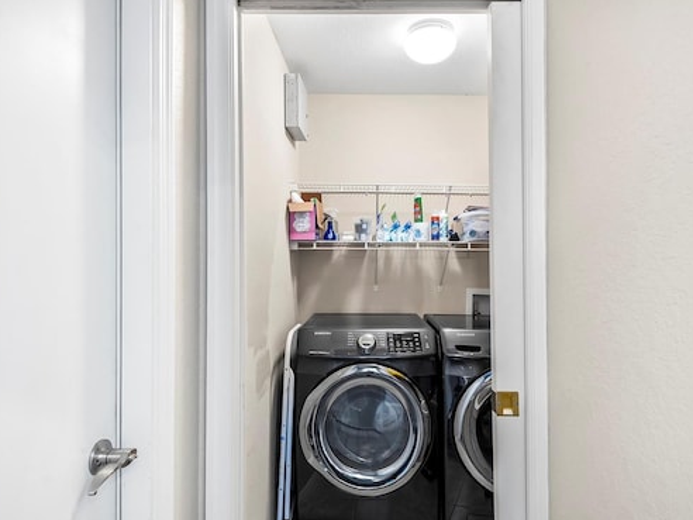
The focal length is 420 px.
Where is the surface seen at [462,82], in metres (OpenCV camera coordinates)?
(0.72, -1.09, 2.57)

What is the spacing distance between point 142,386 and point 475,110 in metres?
2.58

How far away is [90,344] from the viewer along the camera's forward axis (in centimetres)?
79

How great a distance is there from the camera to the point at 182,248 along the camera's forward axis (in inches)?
39.3

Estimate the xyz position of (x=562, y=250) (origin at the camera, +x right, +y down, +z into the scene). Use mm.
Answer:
(523, -24, 995)

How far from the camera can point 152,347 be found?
0.88 meters

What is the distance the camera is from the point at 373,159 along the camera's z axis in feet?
9.07

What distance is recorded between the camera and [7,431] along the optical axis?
602 millimetres

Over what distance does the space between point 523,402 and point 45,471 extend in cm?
103

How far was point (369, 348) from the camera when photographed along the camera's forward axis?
1979mm

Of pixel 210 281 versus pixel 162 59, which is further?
pixel 210 281

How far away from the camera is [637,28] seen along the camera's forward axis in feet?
2.28

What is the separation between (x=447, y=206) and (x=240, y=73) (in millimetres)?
1714

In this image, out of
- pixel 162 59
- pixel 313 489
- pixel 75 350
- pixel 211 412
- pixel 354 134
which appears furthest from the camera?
pixel 354 134

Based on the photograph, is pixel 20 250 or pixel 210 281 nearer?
pixel 20 250

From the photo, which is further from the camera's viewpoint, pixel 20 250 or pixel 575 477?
pixel 575 477

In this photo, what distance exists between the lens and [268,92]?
1907 mm

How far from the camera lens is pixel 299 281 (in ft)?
8.92

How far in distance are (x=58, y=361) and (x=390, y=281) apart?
2.18 m

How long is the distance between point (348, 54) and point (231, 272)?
1629mm

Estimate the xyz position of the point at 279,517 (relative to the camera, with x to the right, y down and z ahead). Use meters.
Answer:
(-0.30, 1.18, 1.94)

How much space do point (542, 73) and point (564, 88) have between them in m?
0.12

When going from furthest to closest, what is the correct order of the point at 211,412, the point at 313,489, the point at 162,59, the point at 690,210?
1. the point at 313,489
2. the point at 211,412
3. the point at 162,59
4. the point at 690,210
